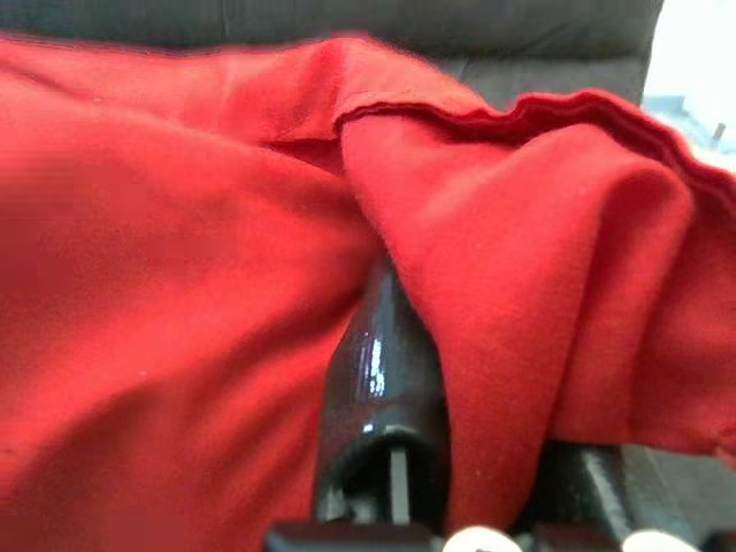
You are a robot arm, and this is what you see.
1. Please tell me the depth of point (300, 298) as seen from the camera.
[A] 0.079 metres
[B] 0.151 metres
A
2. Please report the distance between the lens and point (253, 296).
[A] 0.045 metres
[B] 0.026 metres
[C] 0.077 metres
C
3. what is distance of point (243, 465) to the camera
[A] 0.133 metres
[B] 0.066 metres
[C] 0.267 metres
B
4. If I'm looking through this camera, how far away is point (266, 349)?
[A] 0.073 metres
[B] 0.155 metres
A
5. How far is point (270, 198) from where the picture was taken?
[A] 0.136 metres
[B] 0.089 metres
B
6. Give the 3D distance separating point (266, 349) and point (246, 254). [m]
0.019 metres
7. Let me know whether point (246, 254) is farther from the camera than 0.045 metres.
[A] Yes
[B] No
A
